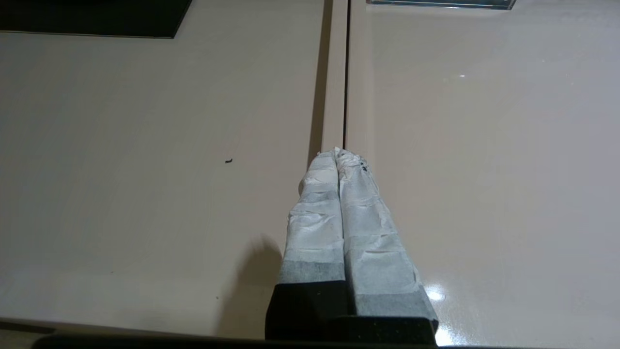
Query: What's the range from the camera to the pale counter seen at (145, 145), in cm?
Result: 26.1 cm
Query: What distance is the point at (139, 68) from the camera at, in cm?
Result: 30.4 cm
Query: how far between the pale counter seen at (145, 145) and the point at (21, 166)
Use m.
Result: 0.101 m
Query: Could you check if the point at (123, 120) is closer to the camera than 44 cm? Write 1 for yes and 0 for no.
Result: 1
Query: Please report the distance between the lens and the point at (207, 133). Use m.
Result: 0.265 m
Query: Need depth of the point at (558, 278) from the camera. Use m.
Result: 0.202 m
